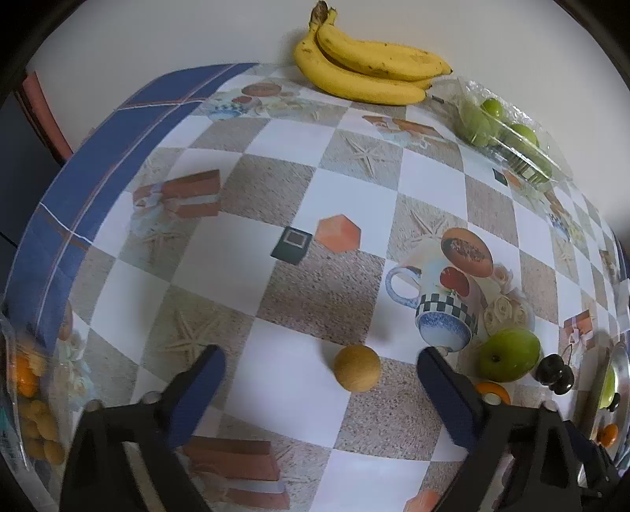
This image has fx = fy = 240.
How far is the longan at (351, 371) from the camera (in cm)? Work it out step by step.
True size ≈ 2.5 cm
Endpoints: (337, 382), (377, 354)
Size in pixels = √((377 - 337)² + (382 - 354)²) = 49 px
Distance from the camera = focal length × true size / size in pixels = 240 × 2.5 / 49 = 12.2 cm
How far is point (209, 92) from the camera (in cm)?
23.4
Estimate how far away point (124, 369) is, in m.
0.12
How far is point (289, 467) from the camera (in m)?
0.11
